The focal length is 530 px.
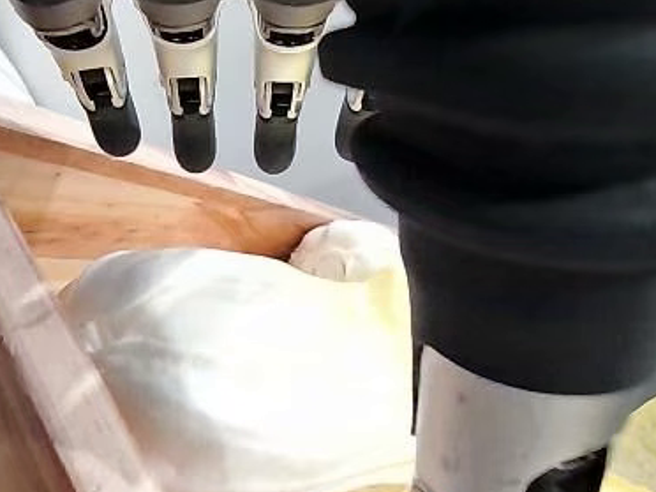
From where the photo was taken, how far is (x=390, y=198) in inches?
2.68

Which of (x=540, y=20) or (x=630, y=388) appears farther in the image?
(x=630, y=388)

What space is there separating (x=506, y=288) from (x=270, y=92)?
4.58 inches

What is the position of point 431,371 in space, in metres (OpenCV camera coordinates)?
(0.015, 0.019, 0.081)

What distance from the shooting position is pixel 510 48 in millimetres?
52

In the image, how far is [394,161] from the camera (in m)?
0.066

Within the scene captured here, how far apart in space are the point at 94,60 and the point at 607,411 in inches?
5.25

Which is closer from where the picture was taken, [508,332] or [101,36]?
[508,332]

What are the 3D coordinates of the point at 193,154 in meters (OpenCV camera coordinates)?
(-0.048, -0.032, 0.188)

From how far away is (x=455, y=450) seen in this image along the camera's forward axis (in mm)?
83

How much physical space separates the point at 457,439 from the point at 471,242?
0.035m

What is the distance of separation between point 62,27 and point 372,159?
0.280ft

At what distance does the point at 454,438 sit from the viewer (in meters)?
0.082

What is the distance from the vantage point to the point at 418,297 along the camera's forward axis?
0.077 m

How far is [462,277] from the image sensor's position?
0.226 ft

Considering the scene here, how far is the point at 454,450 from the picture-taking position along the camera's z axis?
8.3 cm

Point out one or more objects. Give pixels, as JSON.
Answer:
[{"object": "cabbage", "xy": [253, 369]}]

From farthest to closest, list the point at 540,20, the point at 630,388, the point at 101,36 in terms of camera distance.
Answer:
the point at 101,36 → the point at 630,388 → the point at 540,20
